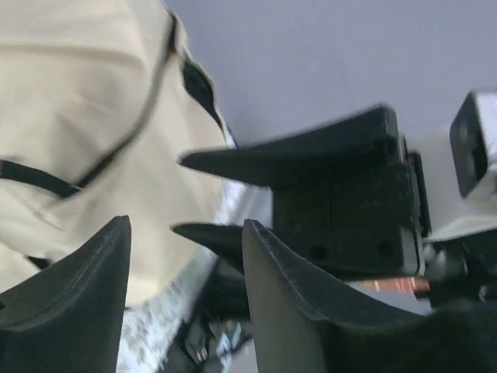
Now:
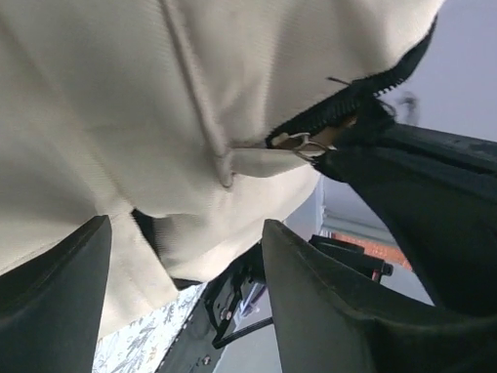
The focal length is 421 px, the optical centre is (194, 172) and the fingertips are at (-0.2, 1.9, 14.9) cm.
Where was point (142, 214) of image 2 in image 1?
[34, 258]
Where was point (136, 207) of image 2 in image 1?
[26, 254]
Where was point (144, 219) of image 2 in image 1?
[38, 261]
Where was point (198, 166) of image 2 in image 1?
[36, 222]
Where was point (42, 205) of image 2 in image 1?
out of view
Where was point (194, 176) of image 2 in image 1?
[39, 227]
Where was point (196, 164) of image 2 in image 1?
[34, 222]
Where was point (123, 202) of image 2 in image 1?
[16, 253]
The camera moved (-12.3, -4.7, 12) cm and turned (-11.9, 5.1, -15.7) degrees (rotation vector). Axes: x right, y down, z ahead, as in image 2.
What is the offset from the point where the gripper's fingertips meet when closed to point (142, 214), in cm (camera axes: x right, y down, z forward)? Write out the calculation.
Match in image 1: (34, 258)
Lens distortion: small
With the camera's turn undone = (34, 258) rotated by (11.9, -5.1, 15.7) degrees = (-14, 119)
Shift in x = -14 − 142 = -156 px
Pixels from centre = -14 − 194 = -208 px
Depth = (focal length × move right − pixels from centre × move ahead) / shift = (421 × (-12.3) − (-208) × 12) / (-156) = (-5178.3 − (-2496)) / (-156) = -2682.3 / (-156) = 17.2 cm
Right of the camera = (x − centre x) × depth / focal length = (142 − 194) × 17.2 / 421 = -2.1 cm
Down from the camera = (y − centre y) × depth / focal length = (214 − 172) × 17.2 / 421 = 1.7 cm
From the fingertips = (right, down, depth) − fingertips = (-2.1, 1.7, 17.2) − (-0.2, 1.9, 14.9) = (-1.9, -0.2, 2.3) cm
Would closing now pinch that exact spot? no
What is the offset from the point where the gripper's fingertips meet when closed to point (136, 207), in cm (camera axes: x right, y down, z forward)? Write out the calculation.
Match in image 1: (26, 254)
Lens distortion: small
With the camera's turn undone = (26, 254) rotated by (11.9, -5.1, 15.7) degrees = (-22, 113)
Shift in x = -22 − 136 = -158 px
Pixels from centre = -22 − 194 = -216 px
Depth = (focal length × move right − pixels from centre × move ahead) / shift = (421 × (-12.3) − (-216) × 12) / (-158) = (-5178.3 − (-2592)) / (-158) = -2586.3 / (-158) = 16.4 cm
Right of the camera = (x − centre x) × depth / focal length = (136 − 194) × 16.4 / 421 = -2.3 cm
Down from the camera = (y − centre y) × depth / focal length = (207 − 172) × 16.4 / 421 = 1.4 cm
From the fingertips = (right, down, depth) − fingertips = (-2.3, 1.4, 16.4) − (-0.2, 1.9, 14.9) = (-2.1, -0.5, 1.5) cm
Would closing now pinch that exact spot? maybe
